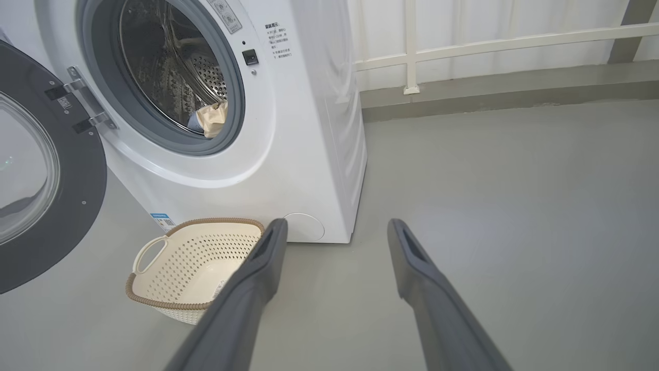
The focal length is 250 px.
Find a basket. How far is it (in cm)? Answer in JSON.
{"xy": [177, 285], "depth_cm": 62.1}
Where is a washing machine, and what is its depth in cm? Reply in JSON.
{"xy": [115, 66], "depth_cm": 50.0}
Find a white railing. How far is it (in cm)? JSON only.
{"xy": [415, 55], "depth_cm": 105.4}
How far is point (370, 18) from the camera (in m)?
1.047
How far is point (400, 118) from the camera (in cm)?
114.2
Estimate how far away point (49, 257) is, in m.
0.465
